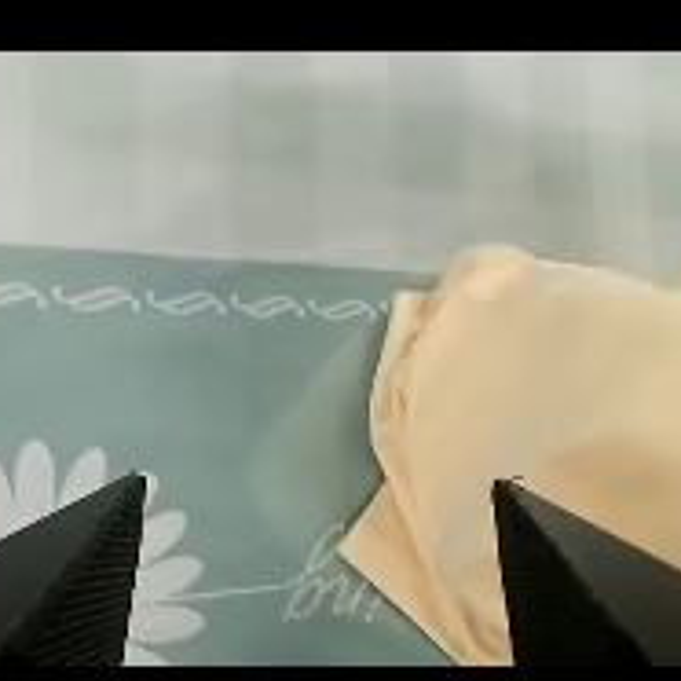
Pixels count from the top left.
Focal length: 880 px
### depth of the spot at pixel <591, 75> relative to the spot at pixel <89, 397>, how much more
0.136 m

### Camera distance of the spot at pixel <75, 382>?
0.318 m

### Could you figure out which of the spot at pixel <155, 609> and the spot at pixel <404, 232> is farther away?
the spot at pixel <404, 232>

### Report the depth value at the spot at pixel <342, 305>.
0.374 m

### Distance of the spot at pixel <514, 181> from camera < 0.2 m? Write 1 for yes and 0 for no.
0

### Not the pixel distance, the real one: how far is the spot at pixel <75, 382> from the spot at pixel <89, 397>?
0.007 m

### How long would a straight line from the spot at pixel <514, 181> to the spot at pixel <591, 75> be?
0.081 m

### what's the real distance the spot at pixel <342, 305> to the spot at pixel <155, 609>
0.144 m

